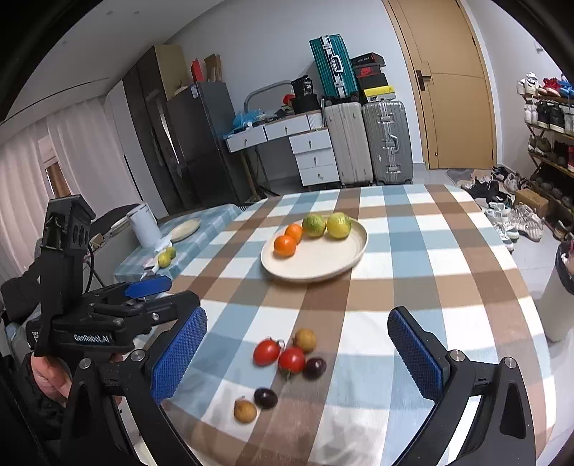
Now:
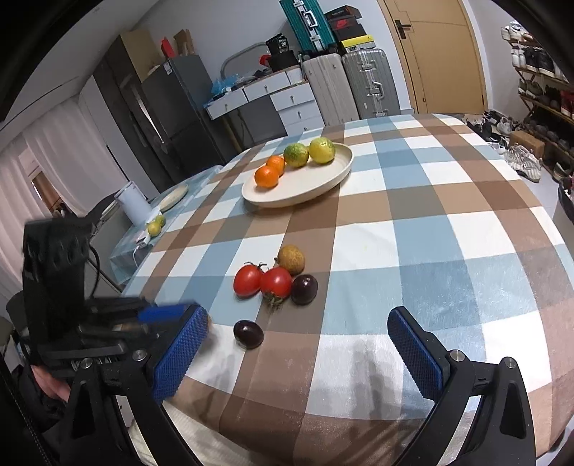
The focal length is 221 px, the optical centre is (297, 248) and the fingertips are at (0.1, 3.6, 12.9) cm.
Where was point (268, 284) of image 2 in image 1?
[286, 361]
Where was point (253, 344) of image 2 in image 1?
[268, 406]
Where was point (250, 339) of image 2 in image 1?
[267, 402]
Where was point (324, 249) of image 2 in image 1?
[333, 332]
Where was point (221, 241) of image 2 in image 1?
[238, 303]
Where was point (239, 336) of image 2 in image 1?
[258, 400]
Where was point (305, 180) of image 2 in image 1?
[321, 258]
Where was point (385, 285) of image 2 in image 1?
[380, 370]
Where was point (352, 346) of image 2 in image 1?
[350, 416]
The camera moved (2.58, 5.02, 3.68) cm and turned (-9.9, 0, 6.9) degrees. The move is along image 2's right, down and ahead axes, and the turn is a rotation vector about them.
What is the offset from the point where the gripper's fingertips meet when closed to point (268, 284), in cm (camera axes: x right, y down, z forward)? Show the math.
Same point in image 1: (286, 361)
Lens distortion: too large to triangulate
Depth by eye ≈ 18.6 cm
Right of the camera = (x - centre x) * depth / focal length = (268 - 297) * 18.6 / 221 = -2.4 cm
Down from the camera = (y - centre y) * depth / focal length = (284 - 248) * 18.6 / 221 = 3.0 cm
Offset = (right, down, depth) - fingertips = (-2.4, 3.0, 18.6) - (0.1, 3.6, 12.9) = (-2.5, -0.6, 5.7) cm
If I closed now, would that point be between the fingertips? no
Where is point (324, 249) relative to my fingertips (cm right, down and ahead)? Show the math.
Same point in image 1: (333, 332)
Lens distortion: too large to triangulate
Depth by eye ≈ 22.7 cm
Right of the camera = (x - centre x) * depth / focal length = (324 - 297) * 22.7 / 221 = 2.8 cm
Down from the camera = (y - centre y) * depth / focal length = (249 - 248) * 22.7 / 221 = 0.1 cm
Offset = (right, down, depth) - fingertips = (2.8, 0.1, 22.7) - (0.1, 3.6, 12.9) = (2.7, -3.5, 9.8) cm
If I closed now, would that point be between the fingertips? no
